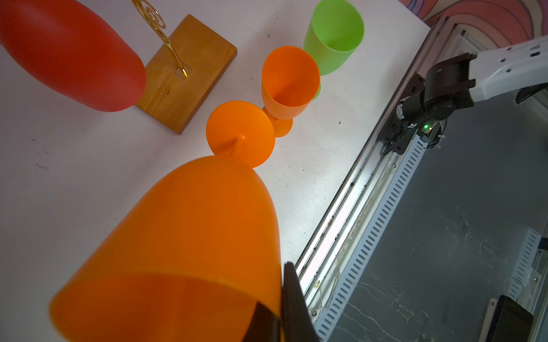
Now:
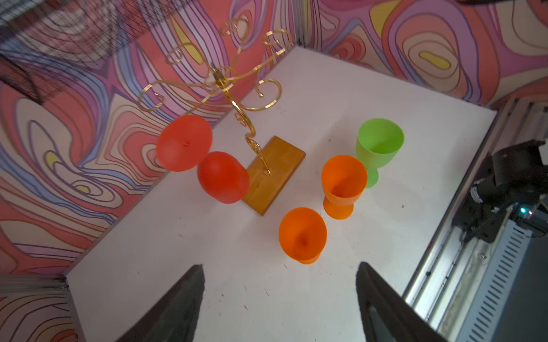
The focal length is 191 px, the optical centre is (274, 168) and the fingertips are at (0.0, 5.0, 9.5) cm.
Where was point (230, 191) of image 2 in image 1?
[104, 88]
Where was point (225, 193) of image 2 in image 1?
[93, 90]
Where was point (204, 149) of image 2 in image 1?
out of view
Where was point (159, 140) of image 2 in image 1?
out of view
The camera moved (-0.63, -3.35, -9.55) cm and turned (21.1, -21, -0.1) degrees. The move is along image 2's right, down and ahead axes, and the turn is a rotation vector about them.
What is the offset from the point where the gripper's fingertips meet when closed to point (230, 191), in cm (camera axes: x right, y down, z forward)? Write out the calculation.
Match in image 1: (104, 88)
Lens distortion: small, but non-square pixels can throw off triangulation
Depth ≈ 34.3 cm
Right of the camera ≈ -8.0 cm
Down from the camera ≈ 3.9 cm
From the fingertips = (right, down, depth) − fingertips = (-8.0, 3.9, 34.3) − (0.0, 5.0, 9.5) = (-8.0, -1.1, 24.8) cm
Between the fingers? no
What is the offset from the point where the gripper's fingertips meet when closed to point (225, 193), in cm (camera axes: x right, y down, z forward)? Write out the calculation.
Match in image 1: (93, 90)
Lens distortion: small
Without the rotation = (93, 90) rotated by (-21.1, 21, 0.1) degrees = (202, 173)
Shift in x = 202 − 225 = -23 px
Pixels from centre = 202 − 274 = -72 px
Depth = (focal length × move right − pixels from centre × move ahead) / shift = (191 × (-0.63) − (-72) × (-9.55)) / (-23) = (-120.33 − 687.6) / (-23) = -807.93 / (-23) = 35.1 cm
Right of the camera ≈ -9.0 cm
Down from the camera ≈ 4.3 cm
From the fingertips = (right, down, depth) − fingertips = (-9.0, 4.3, 35.1) − (0.0, 5.0, 9.5) = (-9.0, -0.7, 25.6) cm
Between the fingers? no
